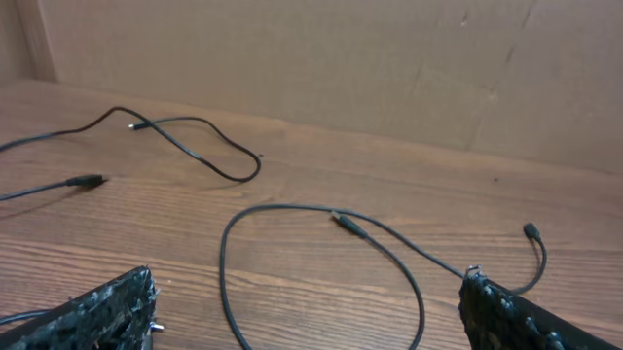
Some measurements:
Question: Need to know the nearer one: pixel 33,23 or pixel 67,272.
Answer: pixel 67,272

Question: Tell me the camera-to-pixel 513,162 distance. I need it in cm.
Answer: 61.6 cm

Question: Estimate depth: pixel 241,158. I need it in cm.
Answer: 47.1 cm

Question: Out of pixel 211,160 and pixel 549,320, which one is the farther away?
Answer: pixel 211,160

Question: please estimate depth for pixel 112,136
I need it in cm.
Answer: 46.8 cm

